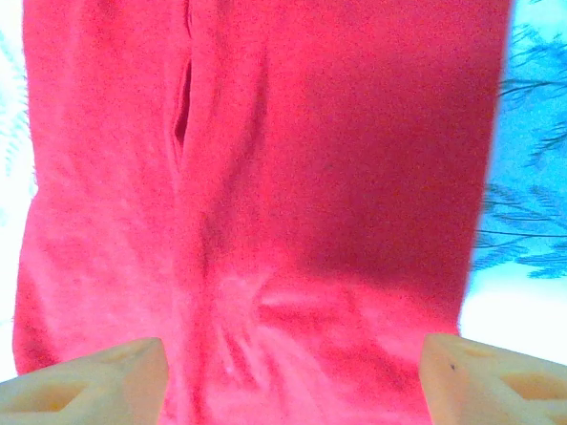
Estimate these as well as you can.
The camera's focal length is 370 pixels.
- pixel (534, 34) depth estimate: 130 millimetres.
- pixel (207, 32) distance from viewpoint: 157 millimetres.
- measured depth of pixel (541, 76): 130 millimetres.
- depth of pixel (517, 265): 137 millimetres.
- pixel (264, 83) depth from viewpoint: 155 millimetres.
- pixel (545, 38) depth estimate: 129 millimetres.
